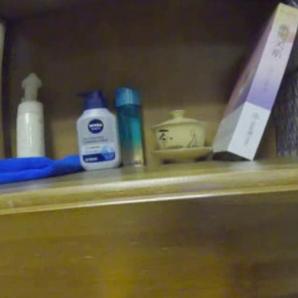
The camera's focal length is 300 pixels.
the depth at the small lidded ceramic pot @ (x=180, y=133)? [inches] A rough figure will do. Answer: 16 in.
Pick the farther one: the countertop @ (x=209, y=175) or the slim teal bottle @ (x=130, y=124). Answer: The slim teal bottle.
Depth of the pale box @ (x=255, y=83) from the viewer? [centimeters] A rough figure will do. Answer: 30 cm.
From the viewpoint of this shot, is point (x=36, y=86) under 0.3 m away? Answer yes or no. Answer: No.
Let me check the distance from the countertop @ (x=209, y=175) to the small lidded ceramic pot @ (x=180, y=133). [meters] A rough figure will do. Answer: 0.28 m.
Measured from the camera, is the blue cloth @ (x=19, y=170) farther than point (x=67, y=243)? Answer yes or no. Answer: Yes.
